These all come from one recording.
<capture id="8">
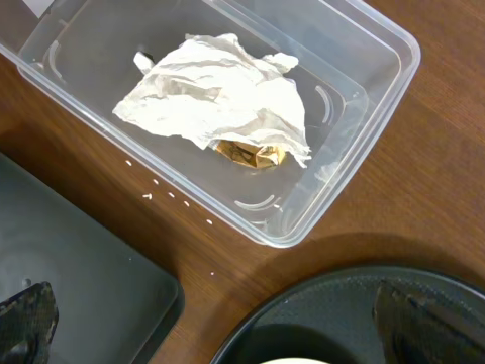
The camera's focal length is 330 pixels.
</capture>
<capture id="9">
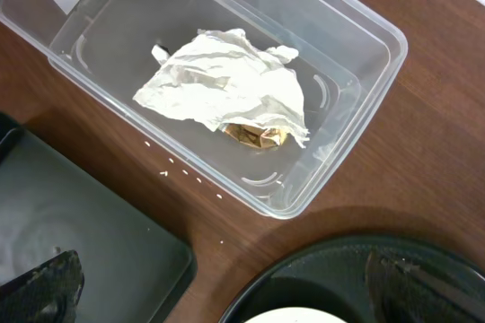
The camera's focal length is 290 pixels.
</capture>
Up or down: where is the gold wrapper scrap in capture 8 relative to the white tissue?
down

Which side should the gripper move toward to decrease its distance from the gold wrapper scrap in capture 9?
right

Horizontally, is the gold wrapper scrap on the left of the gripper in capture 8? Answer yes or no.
No

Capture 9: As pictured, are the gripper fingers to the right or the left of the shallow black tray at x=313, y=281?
left

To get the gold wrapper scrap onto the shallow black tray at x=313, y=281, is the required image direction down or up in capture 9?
down

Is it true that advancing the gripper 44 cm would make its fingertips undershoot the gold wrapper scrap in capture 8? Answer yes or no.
No

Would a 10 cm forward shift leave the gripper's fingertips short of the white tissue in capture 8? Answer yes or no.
Yes

